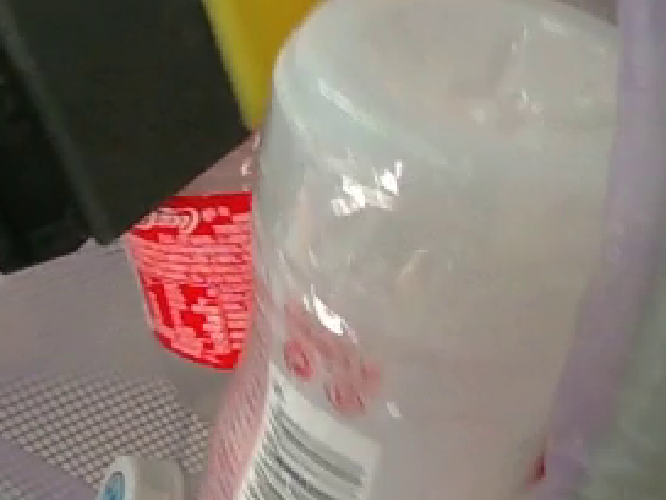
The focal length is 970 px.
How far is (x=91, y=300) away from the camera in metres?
0.30

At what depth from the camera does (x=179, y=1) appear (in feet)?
0.50

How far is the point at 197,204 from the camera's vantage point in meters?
0.19

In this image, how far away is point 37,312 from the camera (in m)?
0.29

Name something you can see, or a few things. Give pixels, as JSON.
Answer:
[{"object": "leaning bottle", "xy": [392, 346]}]

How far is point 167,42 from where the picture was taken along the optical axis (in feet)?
0.52

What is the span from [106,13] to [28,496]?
17.7cm

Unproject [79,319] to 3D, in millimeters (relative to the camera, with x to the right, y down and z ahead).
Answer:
(-80, 22, 299)

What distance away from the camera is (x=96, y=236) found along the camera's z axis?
17.3 centimetres

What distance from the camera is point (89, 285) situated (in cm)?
30.2

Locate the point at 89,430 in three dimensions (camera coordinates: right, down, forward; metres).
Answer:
(-0.076, 0.056, 0.295)

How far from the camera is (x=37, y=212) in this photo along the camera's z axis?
0.566 feet
